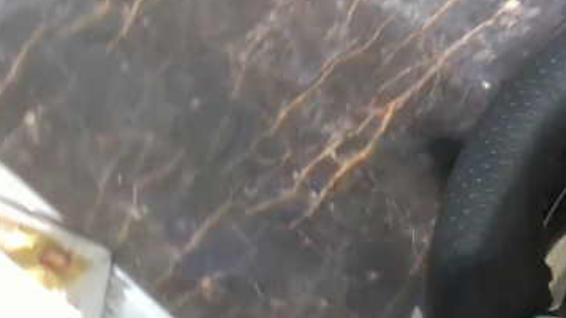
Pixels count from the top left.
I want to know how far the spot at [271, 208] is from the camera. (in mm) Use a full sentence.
In camera coordinates, the spot at [271, 208] has a depth of 430 mm.
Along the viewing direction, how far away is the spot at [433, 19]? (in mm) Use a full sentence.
From the lens, the spot at [433, 19] is about 360 mm away.
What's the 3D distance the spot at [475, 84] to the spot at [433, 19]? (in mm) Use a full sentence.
The actual distance between the spot at [475, 84] and the spot at [433, 19] is close to 40 mm.
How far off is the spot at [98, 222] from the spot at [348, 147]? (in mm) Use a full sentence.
The distance from the spot at [348, 147] to the spot at [98, 222] is 175 mm.
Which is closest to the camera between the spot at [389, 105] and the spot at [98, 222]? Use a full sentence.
Between the spot at [389, 105] and the spot at [98, 222], the one that comes first in depth is the spot at [389, 105].
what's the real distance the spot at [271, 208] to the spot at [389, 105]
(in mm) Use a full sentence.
The spot at [389, 105] lies at a distance from the spot at [271, 208] of about 99 mm.
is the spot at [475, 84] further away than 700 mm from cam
No.
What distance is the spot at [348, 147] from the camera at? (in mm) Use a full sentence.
The picture puts the spot at [348, 147] at a depth of 401 mm.
